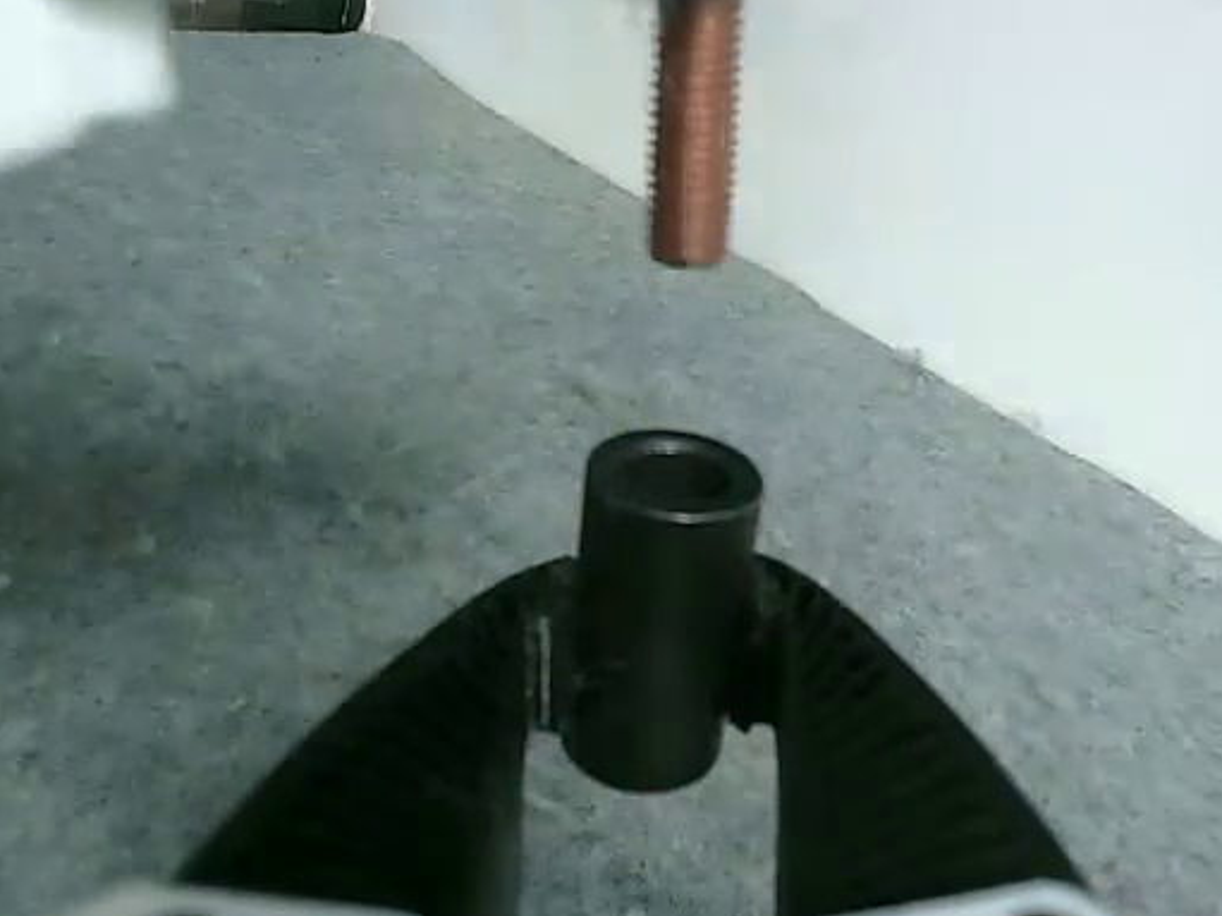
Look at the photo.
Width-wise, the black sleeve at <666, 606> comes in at 2.0 centimeters.
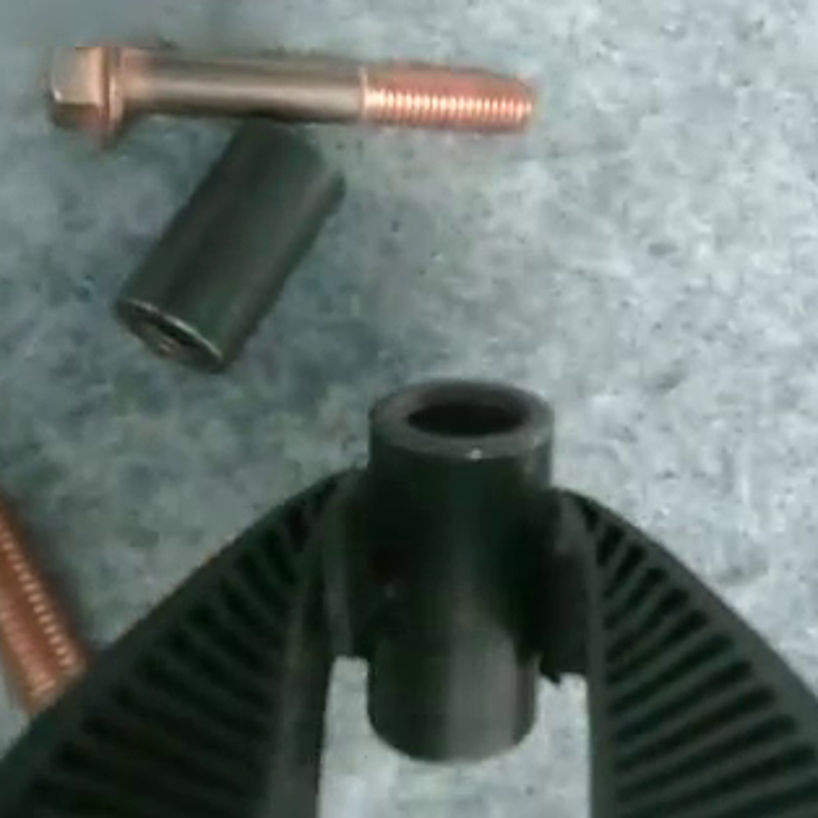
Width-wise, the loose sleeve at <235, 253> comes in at 1.8 centimeters.
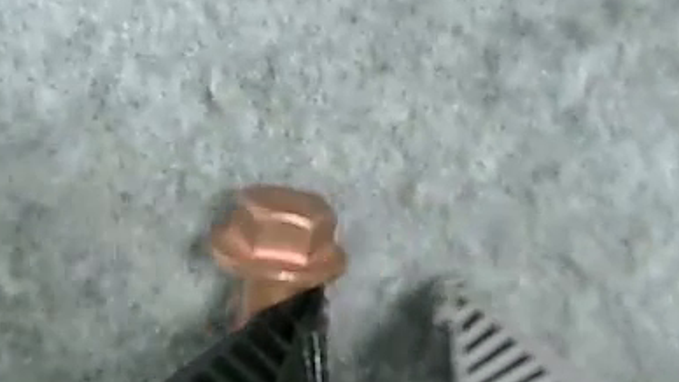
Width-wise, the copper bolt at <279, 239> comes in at 1.8 centimeters.
